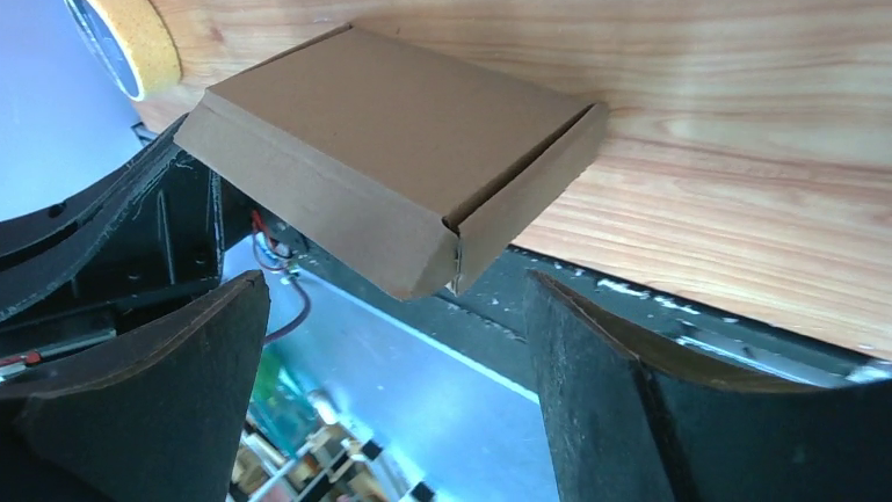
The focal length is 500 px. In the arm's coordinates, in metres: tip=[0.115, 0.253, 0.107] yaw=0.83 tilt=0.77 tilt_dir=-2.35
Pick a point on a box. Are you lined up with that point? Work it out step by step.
Box: pixel (408, 153)
Spot straight below the gripper: (551, 133)
Error right in the picture ≈ -0.015 m
Error up in the picture ≈ 0.023 m (measured parallel to the ground, though from here the point appears below the landing spot)
Picture right, in the arm's axes = (cos(yaw), sin(yaw)) = (cos(0.83), sin(0.83)) = (0.675, 0.738)
Picture up, in the arm's axes = (-sin(yaw), cos(yaw)) = (-0.738, 0.675)
Move = error right · picture right + error up · picture up = -0.015 · (0.675, 0.738) + 0.023 · (-0.738, 0.675) = (-0.027, 0.004) m
Target = tip + move = (0.115, 0.253) + (-0.027, 0.004) = (0.088, 0.257) m
Distance to move = √((-0.027)² + 0.004²) = 0.027 m
Lined up (within 0.02 m)? 0.027 ≥ 0.02, so no
